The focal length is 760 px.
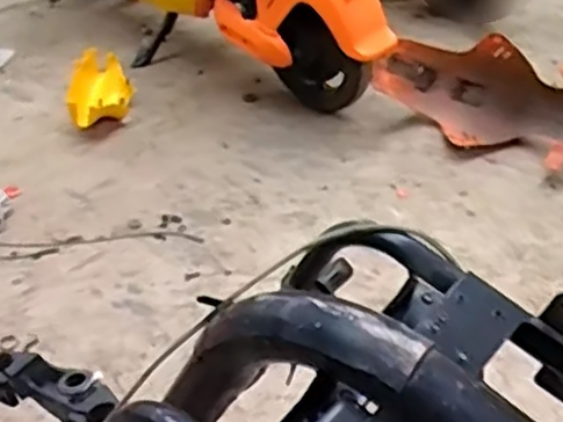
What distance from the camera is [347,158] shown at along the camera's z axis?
165.6 centimetres

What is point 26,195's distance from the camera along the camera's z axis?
4.843ft

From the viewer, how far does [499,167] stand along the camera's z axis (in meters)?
1.610

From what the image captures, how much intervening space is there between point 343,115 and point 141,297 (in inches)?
28.55

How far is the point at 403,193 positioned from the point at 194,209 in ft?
1.383

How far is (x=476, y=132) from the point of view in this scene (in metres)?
1.743

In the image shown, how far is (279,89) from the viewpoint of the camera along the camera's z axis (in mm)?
1893

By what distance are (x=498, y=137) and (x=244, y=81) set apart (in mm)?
637

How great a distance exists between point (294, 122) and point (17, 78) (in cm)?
68.3

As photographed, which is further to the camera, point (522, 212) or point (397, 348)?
point (522, 212)

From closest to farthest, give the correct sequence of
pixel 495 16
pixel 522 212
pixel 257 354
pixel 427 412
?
pixel 427 412
pixel 257 354
pixel 522 212
pixel 495 16

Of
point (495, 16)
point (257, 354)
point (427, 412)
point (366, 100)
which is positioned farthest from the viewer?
point (495, 16)

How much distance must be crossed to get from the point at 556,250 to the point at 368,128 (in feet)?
1.849

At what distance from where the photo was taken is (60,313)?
1233 millimetres

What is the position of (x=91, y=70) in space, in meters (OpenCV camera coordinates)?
(-0.456, -0.339, 1.787)

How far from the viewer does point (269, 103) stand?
1.858 meters

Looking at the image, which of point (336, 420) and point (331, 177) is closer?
point (336, 420)

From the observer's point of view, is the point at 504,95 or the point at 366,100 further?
the point at 366,100

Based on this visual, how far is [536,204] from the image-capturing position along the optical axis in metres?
1.513

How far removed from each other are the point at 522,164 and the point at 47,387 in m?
1.210

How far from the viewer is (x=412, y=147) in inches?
66.67

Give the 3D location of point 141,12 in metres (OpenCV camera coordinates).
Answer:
(-0.441, -0.626, 2.361)

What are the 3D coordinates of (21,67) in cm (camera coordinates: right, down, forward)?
(-65.0, -36.0, 185.0)
